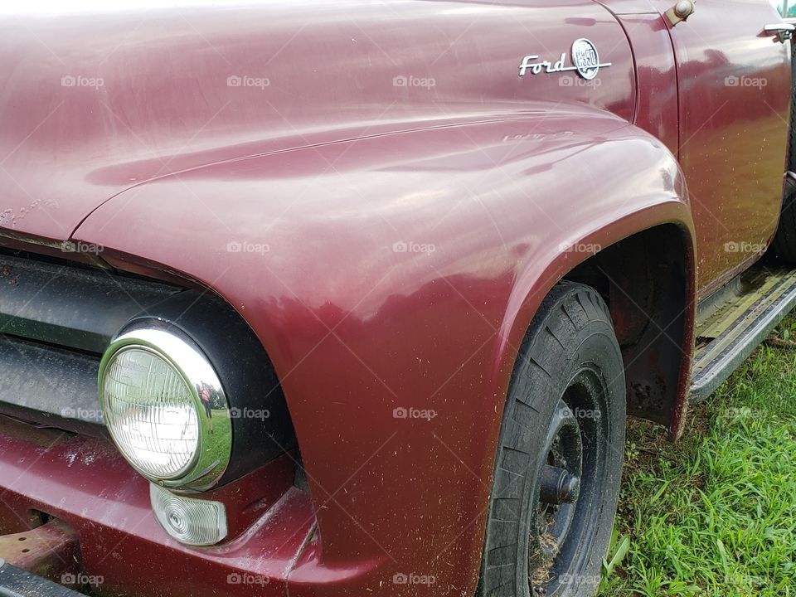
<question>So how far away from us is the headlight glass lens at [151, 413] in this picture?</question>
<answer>62.5 in</answer>
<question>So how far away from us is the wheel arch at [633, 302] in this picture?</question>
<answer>94.7 in</answer>
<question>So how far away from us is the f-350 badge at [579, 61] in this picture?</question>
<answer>91.2 in</answer>
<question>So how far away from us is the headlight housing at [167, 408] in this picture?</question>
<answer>62.2 in</answer>
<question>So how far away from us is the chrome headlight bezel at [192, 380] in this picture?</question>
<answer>61.3 in</answer>
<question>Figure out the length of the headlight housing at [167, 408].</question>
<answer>8.9 in</answer>
